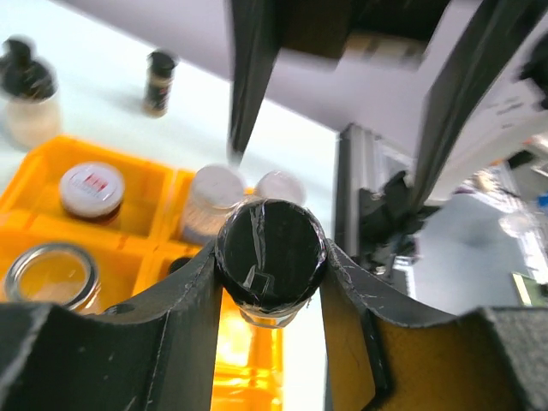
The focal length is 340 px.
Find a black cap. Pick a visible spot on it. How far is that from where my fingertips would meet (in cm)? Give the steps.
Where the fingertips would meet: at (272, 248), depth ≈ 14.9 cm
Black cap: at (271, 253), depth ≈ 12.2 cm
Forward = object depth - fingertip depth = 12.2 - 14.9 = -2.7 cm
Right of the fingertips ≈ 0.0 cm
Down from the fingertips ≈ -0.1 cm
Straight-line distance = sqrt(forward^2 + right^2 + down^2) = sqrt((-2.7)^2 + 0.0^2 + (-0.1)^2) = 2.7 cm
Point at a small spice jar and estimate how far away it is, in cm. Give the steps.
Position in the image: (92, 187)
Edges: (84, 219), (98, 162)
Apparent span = sqrt((98 - 84)^2 + (219 - 162)^2) = 59 px
Physical span ≈ 6.7 cm
Distance from the camera = focal length * physical span / apparent span = 340 * 6.7 / 59 = 38.6 cm
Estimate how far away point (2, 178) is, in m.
0.420
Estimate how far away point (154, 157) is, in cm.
53.3
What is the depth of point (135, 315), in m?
0.068
